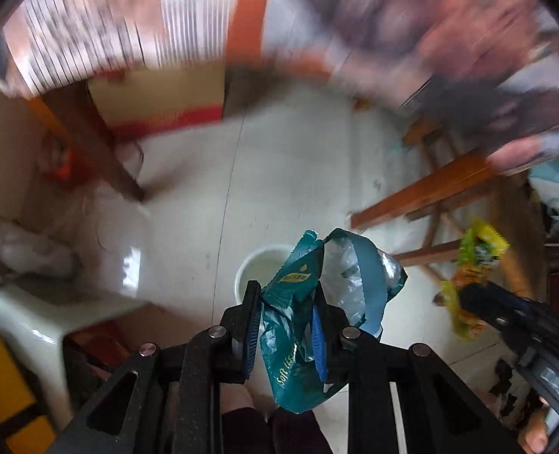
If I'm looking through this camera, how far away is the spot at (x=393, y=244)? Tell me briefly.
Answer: It's about 74.4 cm away.
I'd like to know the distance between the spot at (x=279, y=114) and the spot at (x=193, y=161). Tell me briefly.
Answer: Around 34.4 cm.
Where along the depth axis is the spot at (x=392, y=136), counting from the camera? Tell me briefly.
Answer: Roughly 86.6 cm.
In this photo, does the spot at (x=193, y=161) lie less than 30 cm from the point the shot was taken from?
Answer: No.
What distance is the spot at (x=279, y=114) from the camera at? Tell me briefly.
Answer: Close to 76.0 cm.
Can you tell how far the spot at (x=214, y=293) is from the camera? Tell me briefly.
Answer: Roughly 59.1 cm from the viewpoint.
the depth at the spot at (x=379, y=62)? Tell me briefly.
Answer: That's 12.2 cm.
